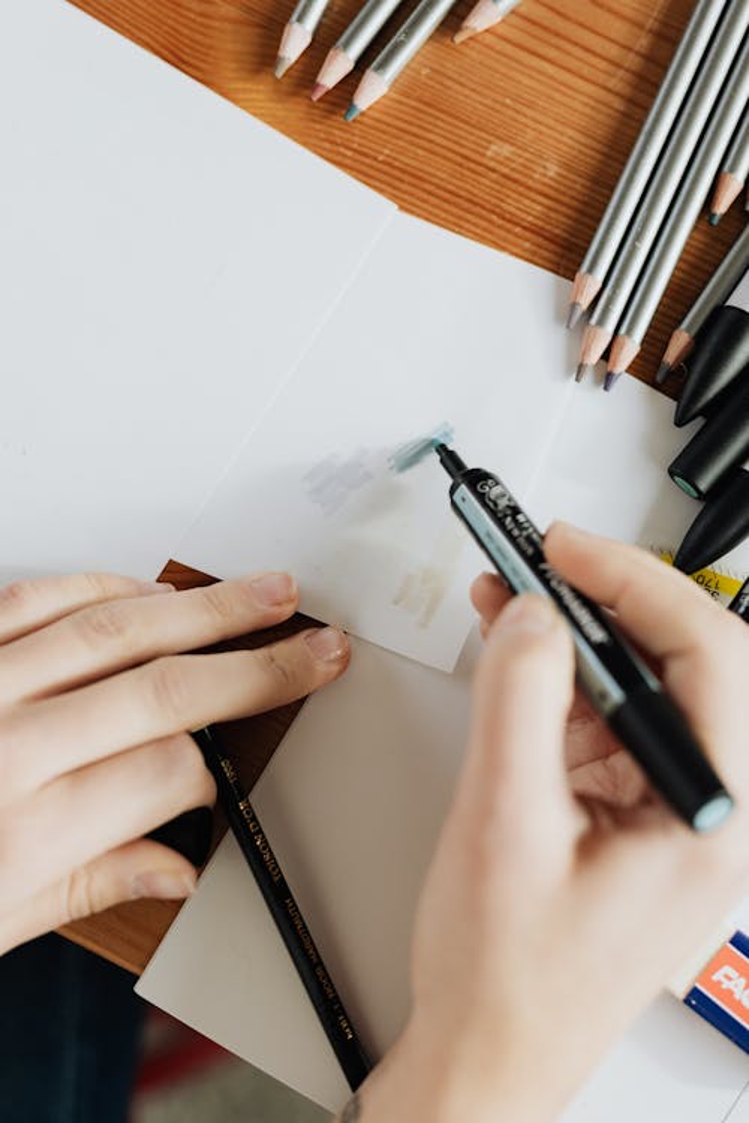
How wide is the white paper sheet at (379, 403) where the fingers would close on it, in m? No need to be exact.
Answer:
0.09 m
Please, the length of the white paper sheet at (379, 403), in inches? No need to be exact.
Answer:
6 in
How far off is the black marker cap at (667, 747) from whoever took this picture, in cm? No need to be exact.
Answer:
36 cm
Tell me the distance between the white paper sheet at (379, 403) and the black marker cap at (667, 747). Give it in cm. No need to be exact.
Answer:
18 cm
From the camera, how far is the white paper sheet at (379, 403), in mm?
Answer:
484 mm
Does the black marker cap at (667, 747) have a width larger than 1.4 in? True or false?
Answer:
false
